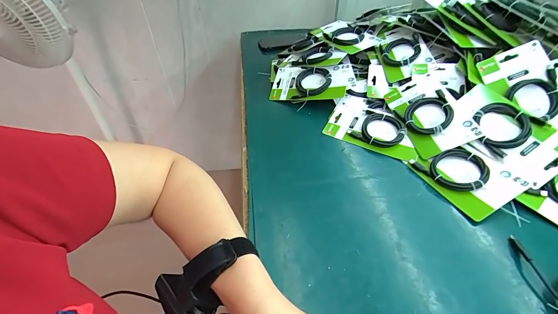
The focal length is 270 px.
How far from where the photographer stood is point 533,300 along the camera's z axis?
1.019 feet

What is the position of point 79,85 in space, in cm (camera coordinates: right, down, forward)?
(-69.9, -25.1, 95.0)

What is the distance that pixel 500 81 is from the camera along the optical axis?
1.608ft

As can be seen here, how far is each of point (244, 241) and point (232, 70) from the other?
1015 mm

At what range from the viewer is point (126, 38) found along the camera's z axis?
1.080m

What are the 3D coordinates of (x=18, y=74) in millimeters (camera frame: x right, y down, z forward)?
(-855, -270, 889)

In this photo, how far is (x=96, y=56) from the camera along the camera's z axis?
1107 mm

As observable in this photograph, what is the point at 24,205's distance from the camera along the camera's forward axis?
0.182m

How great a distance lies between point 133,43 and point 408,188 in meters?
1.153

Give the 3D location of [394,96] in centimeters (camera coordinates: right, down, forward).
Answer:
(23.9, -12.6, 56.1)

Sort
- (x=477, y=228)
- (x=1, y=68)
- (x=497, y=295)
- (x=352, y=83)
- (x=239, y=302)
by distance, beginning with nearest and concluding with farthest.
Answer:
1. (x=239, y=302)
2. (x=497, y=295)
3. (x=477, y=228)
4. (x=352, y=83)
5. (x=1, y=68)

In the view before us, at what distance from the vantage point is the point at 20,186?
0.595 feet

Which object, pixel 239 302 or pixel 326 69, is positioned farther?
pixel 326 69

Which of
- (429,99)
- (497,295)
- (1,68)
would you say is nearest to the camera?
(497,295)

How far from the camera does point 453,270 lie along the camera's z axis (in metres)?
0.334

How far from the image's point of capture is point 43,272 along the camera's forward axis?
0.176 meters

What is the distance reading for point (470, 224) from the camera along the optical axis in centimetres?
38.3

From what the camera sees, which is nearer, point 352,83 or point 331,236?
point 331,236

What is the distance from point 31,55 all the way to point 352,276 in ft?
2.970

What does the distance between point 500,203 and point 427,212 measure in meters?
0.098

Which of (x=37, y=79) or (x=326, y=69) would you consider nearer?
(x=326, y=69)

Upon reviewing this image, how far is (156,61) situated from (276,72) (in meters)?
0.704

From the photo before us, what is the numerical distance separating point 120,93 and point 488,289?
1.371 m
